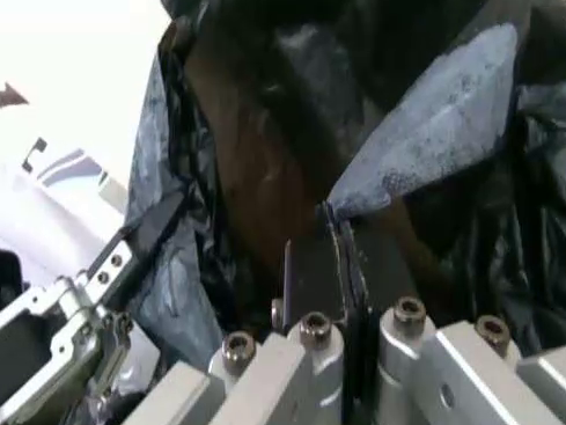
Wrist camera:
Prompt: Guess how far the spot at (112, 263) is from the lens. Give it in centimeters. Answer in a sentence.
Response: In this image, the depth of the spot at (112, 263) is roughly 19.3 centimetres.

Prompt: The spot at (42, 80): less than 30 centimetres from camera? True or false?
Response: False.

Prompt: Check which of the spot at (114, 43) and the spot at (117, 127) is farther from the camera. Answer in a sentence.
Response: Of the spot at (114, 43) and the spot at (117, 127), the one sitting further away is the spot at (117, 127).

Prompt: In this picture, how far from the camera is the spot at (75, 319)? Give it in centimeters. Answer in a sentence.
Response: The z-distance from the camera to the spot at (75, 319) is 18.7 centimetres.

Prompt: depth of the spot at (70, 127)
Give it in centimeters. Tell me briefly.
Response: The depth of the spot at (70, 127) is 73.1 centimetres.

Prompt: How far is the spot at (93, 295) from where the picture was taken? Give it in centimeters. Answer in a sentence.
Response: Along the camera's viewing axis, the spot at (93, 295) is 19.3 centimetres out.

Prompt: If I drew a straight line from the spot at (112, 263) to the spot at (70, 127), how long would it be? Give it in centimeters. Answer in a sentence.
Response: The spot at (112, 263) and the spot at (70, 127) are 64.1 centimetres apart.

